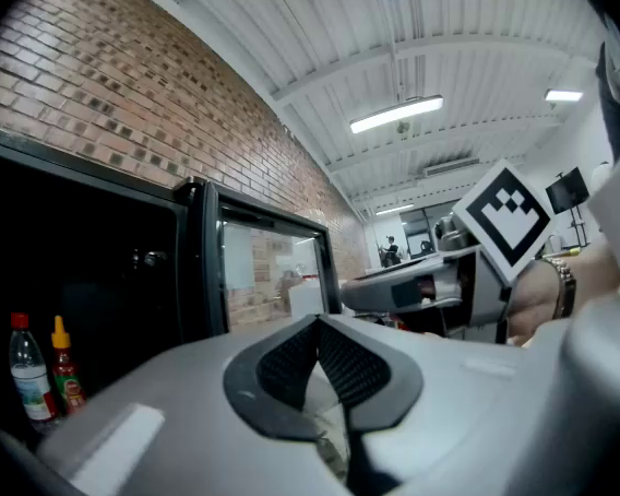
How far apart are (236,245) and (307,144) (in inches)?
82.72

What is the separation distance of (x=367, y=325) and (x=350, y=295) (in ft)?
0.202

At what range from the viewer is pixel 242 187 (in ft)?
2.822

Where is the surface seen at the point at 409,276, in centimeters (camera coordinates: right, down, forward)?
(7.8, 2.4, 11.8)

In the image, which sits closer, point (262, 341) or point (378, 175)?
point (262, 341)

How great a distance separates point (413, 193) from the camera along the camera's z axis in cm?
365.6

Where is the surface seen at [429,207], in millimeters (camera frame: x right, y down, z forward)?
(3062, -1006, 3615)

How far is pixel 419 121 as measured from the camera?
1.895 meters

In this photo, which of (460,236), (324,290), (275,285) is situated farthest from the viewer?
(324,290)

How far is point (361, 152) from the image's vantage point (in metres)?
2.644

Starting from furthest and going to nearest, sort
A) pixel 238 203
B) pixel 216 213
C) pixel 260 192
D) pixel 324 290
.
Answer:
pixel 260 192 → pixel 324 290 → pixel 238 203 → pixel 216 213

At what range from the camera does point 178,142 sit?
51.7 centimetres

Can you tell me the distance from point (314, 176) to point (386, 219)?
109.48 inches

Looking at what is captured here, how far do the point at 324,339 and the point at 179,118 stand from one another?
96.6cm

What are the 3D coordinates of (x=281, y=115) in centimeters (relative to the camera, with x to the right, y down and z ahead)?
(-30.2, -135.5, 138.8)

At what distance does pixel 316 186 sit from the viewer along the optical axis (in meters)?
1.966

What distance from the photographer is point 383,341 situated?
2.70 inches

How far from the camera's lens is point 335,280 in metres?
0.478

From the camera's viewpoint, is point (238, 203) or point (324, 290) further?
point (324, 290)

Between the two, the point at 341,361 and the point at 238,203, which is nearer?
the point at 341,361

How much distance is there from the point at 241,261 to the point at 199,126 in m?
0.828

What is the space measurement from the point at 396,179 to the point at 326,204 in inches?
102.05

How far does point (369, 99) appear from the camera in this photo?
158.8 cm
